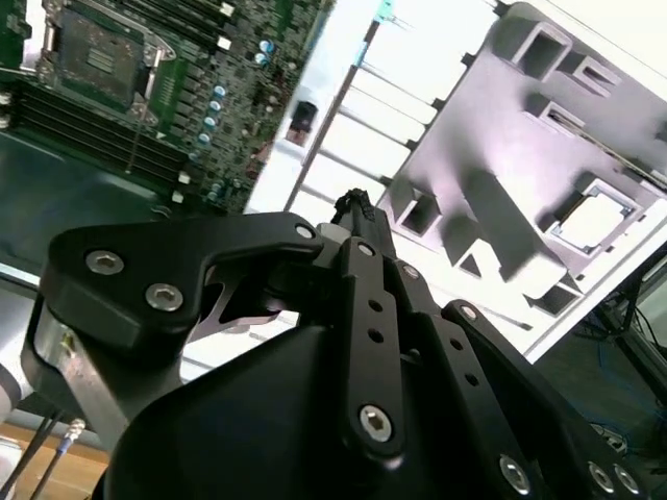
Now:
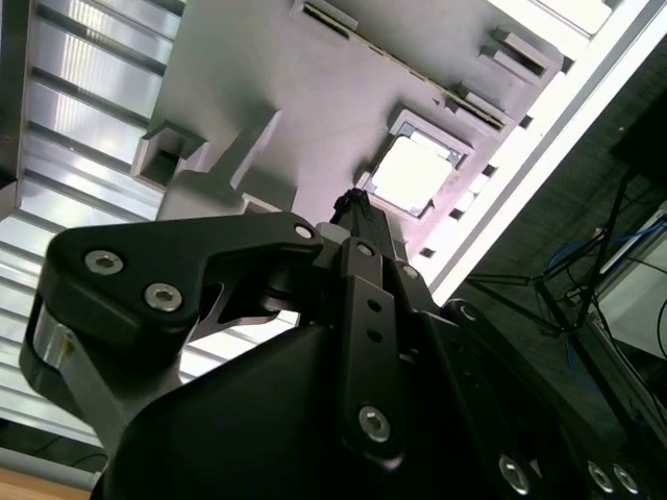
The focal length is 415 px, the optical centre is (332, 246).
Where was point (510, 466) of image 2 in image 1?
on the gripper
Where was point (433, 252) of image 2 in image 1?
[583, 277]
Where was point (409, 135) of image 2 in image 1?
[595, 196]
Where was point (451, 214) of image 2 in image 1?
[607, 249]
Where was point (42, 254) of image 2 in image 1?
hidden
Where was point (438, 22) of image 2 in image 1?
[629, 117]
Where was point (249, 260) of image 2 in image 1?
on the gripper
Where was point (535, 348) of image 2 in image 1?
[569, 349]
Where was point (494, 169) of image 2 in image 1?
[644, 217]
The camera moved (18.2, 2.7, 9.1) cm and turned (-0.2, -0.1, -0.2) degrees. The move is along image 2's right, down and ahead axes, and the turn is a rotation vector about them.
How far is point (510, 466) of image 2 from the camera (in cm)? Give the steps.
Match in image 1: it moves with the camera, so can't triangulate
Depth by eye ≈ 6.8 cm
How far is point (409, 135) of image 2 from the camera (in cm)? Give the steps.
Match in image 1: (595, 196)
Lens distortion: small
Corrected for the turn = (595, 196) rotated by (0.2, 0.1, 0.2) degrees = (596, 195)
Shift in x = 596 - 409 = 187 px
Pixels from centre = 596 - 332 = 264 px
Depth = (focal length · move right - pixels from centre · move ahead) / shift = (415 · 18.2 - 264 · 9.1) / 187 = (7553 - 2402.4) / 187 = 5150.6 / 187 = 27.5 cm
